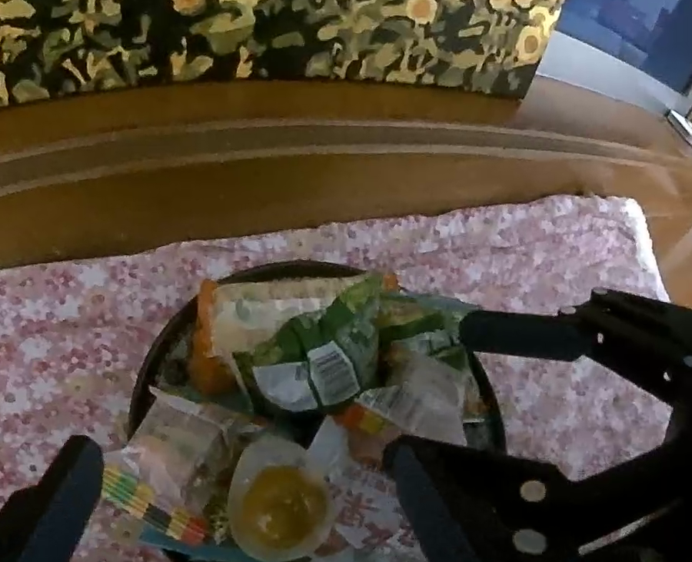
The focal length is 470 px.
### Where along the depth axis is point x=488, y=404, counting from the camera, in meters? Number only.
0.231

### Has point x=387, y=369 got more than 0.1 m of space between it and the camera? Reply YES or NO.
YES

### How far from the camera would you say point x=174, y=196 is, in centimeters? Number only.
19.4

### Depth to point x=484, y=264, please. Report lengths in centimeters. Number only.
29.0

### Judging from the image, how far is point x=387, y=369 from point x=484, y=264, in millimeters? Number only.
138

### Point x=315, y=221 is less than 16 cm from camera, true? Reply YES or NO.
NO

